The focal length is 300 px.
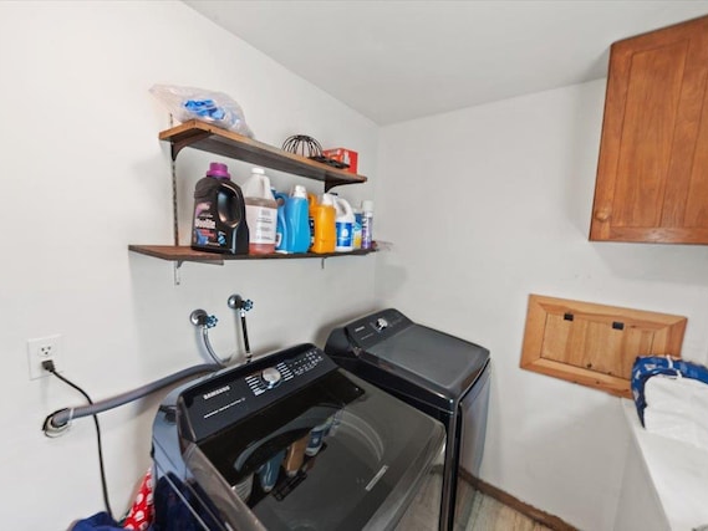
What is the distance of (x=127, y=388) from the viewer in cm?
102

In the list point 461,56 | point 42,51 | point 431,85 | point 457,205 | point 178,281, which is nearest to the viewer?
point 42,51

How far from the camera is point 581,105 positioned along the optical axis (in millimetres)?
1549

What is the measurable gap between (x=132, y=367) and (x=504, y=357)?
187cm

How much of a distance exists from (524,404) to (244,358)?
1608 mm

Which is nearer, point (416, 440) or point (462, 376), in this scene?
point (416, 440)

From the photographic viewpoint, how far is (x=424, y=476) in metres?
0.95

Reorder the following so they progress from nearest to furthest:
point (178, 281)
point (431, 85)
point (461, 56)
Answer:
1. point (178, 281)
2. point (461, 56)
3. point (431, 85)

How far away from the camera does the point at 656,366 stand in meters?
1.35

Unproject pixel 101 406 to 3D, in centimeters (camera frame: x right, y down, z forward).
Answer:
(-80, 45, 92)

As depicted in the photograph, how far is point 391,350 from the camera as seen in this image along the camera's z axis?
1.54 m

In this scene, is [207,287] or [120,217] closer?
[120,217]

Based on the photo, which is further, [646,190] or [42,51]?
[646,190]

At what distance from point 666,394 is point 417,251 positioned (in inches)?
53.0

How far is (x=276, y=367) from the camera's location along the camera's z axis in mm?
1135

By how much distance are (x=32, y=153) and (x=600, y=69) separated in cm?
220

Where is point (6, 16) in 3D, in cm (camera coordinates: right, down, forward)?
(-89, -63, 74)

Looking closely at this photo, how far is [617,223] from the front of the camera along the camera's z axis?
1.25 metres

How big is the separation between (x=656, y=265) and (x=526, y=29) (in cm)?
121

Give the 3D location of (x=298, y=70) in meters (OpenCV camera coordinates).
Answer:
(-0.28, -0.98, 1.48)

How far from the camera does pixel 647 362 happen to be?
138 cm

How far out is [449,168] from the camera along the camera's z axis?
1941 mm

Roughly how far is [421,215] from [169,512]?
1.90 m
